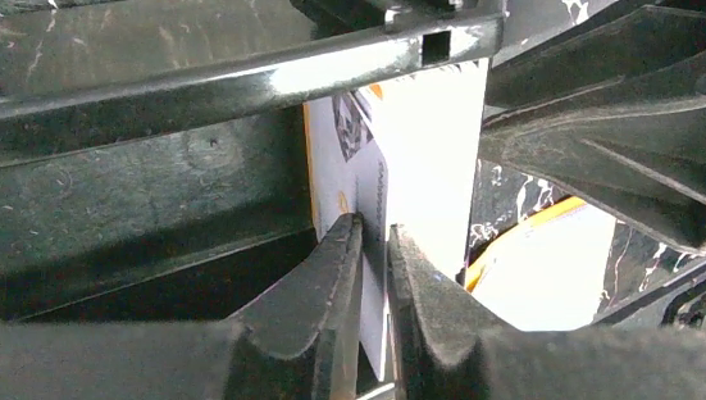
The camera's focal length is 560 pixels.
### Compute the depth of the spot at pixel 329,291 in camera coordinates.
9.4 cm

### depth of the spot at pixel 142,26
12.7 cm

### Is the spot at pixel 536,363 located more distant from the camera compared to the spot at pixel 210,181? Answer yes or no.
no

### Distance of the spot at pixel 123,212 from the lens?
18.7 cm

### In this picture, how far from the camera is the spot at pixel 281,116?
19.1 cm

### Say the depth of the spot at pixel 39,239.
17.9 cm

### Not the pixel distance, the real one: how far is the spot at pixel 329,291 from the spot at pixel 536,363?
6.3 cm

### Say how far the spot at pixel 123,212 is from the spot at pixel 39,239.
2.6 cm

